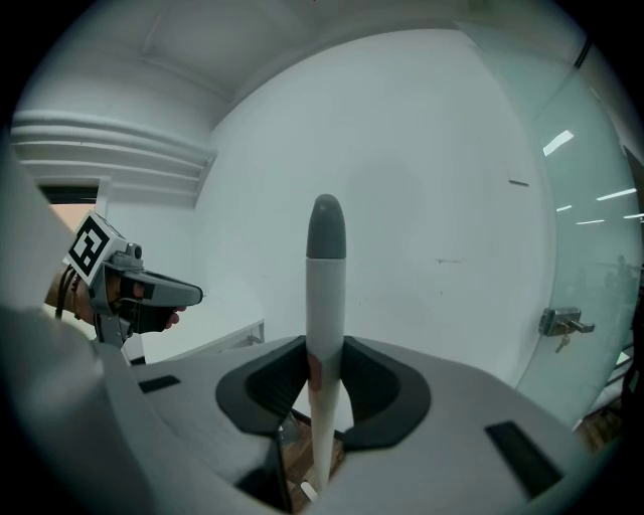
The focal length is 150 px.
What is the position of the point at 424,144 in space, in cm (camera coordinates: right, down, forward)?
(34.2, -39.7, 39.0)

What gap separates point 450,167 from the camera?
361 mm

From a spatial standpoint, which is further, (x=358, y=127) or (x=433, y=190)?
(x=358, y=127)

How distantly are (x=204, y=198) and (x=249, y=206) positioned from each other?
31.70 inches

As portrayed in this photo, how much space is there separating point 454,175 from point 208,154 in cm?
172.5

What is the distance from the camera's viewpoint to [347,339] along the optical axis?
0.317ft

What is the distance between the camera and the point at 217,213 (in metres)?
1.013

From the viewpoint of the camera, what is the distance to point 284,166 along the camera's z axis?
673mm

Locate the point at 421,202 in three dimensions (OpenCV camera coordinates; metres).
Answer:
(0.310, -0.184, 0.422)

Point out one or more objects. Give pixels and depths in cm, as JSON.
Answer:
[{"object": "rounded grey cap", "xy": [327, 230], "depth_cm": 8.4}]

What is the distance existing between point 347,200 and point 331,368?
21.28 inches

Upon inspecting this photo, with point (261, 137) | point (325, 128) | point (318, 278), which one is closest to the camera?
point (318, 278)

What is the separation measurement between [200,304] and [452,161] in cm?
154.0

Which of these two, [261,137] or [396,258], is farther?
[261,137]

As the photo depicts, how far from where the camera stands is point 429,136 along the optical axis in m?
0.376

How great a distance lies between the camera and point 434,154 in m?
0.380

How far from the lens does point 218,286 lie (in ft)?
3.454

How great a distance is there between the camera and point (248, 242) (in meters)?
0.829
